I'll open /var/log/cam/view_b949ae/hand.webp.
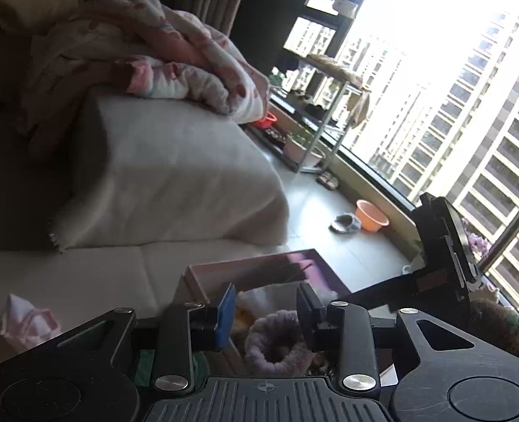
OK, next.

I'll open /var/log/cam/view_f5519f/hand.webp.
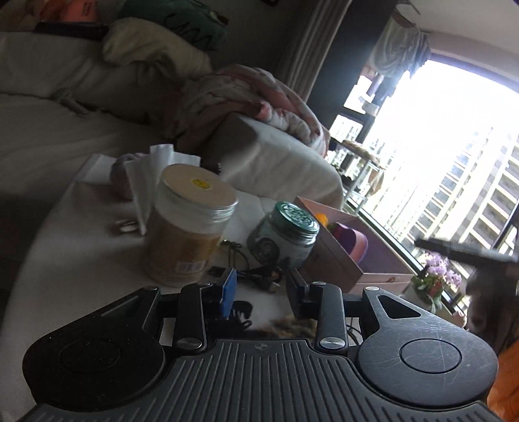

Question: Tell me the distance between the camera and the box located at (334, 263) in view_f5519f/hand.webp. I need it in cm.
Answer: roughly 31.9 cm

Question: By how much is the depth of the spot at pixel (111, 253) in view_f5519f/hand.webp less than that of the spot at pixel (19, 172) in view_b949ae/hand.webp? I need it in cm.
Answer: 24.7 cm

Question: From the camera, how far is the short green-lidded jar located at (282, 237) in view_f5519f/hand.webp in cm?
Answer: roughly 28.4 cm

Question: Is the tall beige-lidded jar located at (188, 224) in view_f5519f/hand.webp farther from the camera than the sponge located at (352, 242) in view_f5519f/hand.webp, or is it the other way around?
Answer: the sponge

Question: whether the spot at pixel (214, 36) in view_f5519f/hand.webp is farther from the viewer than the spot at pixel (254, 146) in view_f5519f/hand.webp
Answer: yes

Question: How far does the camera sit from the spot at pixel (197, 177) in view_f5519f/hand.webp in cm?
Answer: roughly 21.5 cm

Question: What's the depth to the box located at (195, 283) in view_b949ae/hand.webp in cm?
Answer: roughly 29.7 cm

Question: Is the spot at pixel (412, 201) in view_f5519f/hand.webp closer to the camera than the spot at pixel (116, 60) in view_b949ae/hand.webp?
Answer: no

